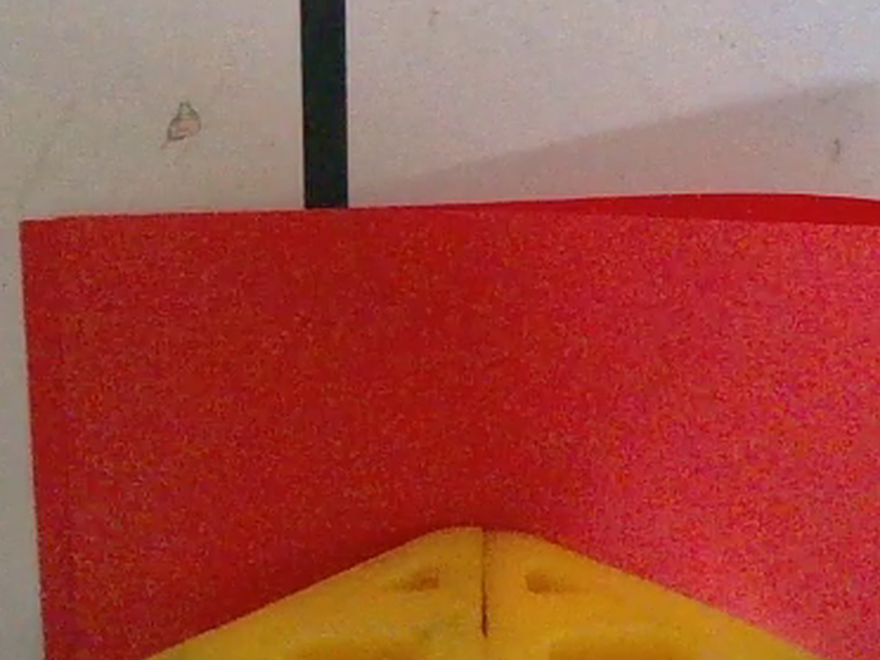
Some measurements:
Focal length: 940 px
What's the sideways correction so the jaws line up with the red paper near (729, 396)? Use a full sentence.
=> Measured sideways from the fingers, the position of the red paper is 25 mm right.
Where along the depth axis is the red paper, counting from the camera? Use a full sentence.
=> The red paper is at a depth of 91 mm.
